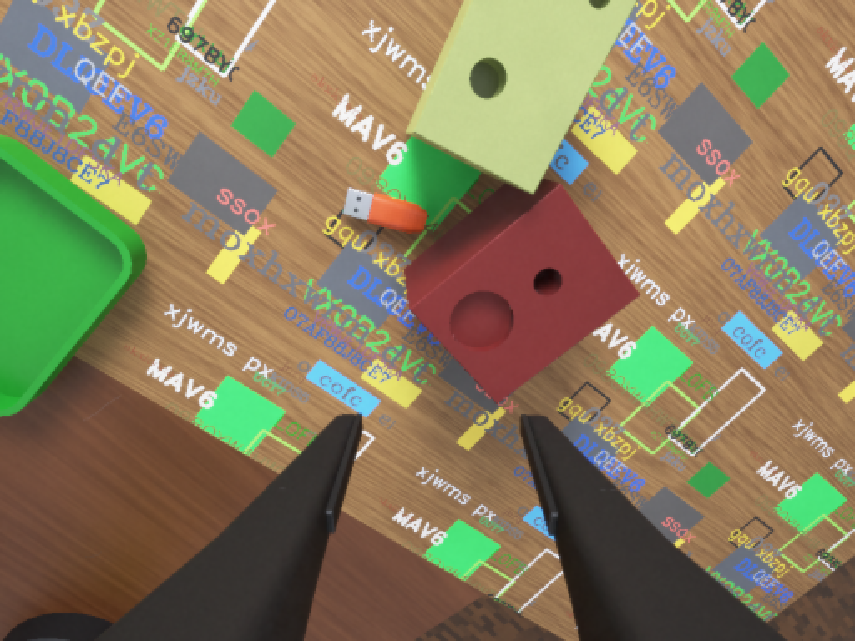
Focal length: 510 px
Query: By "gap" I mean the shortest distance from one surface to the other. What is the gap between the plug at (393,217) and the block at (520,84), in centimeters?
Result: approximately 3 cm
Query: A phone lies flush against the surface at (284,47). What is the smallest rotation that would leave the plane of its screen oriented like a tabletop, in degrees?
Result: approximately 0 deg
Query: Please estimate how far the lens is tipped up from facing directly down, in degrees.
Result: approximately 21 deg
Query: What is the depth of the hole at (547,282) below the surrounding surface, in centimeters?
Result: approximately 2 cm
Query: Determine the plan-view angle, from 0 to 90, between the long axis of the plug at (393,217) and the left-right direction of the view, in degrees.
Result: approximately 16 deg
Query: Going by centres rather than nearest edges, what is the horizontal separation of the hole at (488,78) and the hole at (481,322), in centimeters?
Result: approximately 9 cm
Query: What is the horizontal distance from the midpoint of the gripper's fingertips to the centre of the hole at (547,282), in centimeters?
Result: approximately 5 cm
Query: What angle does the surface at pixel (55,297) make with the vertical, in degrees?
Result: approximately 90 deg
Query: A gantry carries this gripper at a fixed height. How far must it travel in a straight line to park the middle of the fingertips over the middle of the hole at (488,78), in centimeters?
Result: approximately 9 cm
